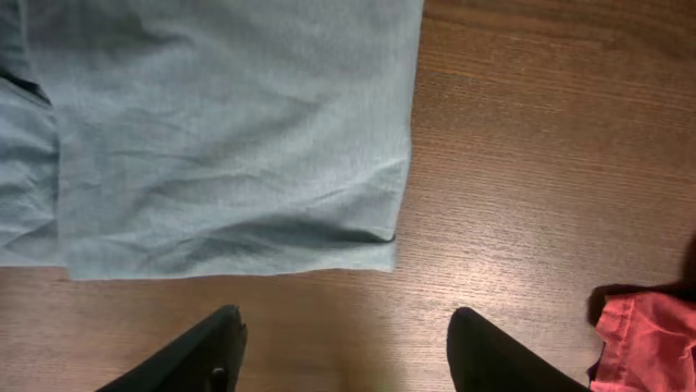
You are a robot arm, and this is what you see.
planar gripper move to the fabric at (646, 327): Right 21.8 cm, down 12.1 cm.
forward gap from the jaw tips along the approach axis to the fabric at (646, 327): 12.1 cm.
